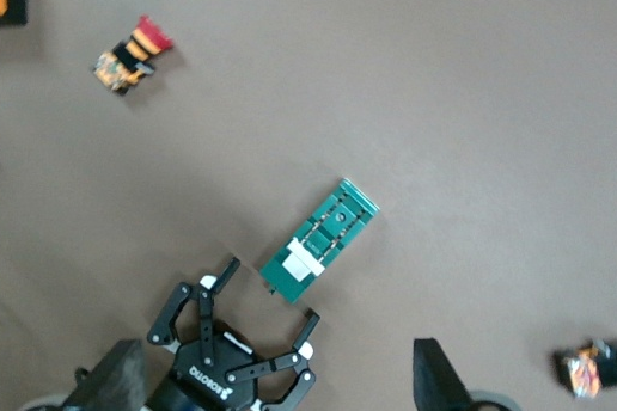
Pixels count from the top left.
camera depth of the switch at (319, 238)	0.422 m
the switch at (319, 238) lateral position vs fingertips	right by 0.022 m
